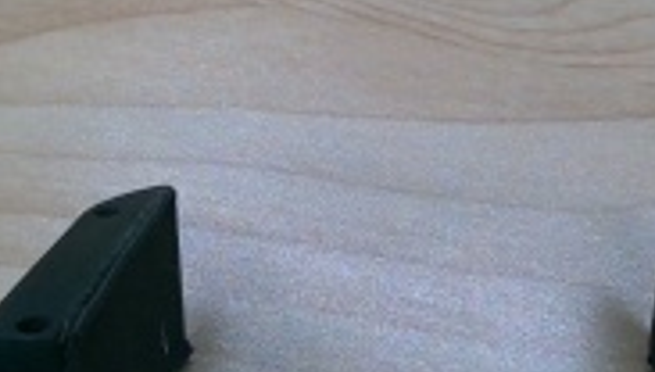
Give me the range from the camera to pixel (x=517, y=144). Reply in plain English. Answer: In this image, the depth of pixel (x=517, y=144) is roughly 12.1 centimeters.
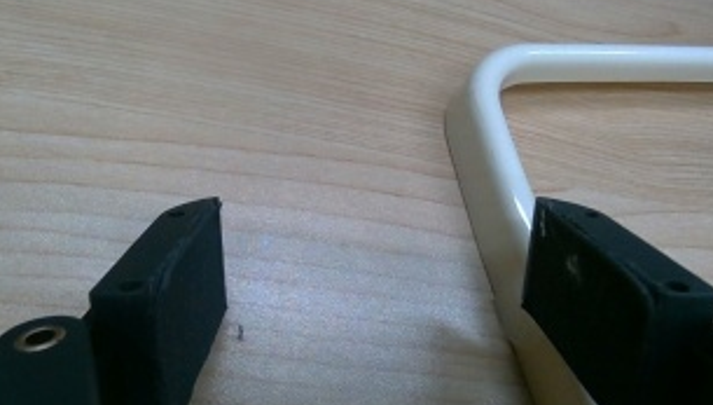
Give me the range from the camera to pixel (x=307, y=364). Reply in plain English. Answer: In this image, the depth of pixel (x=307, y=364) is roughly 10.4 centimeters.
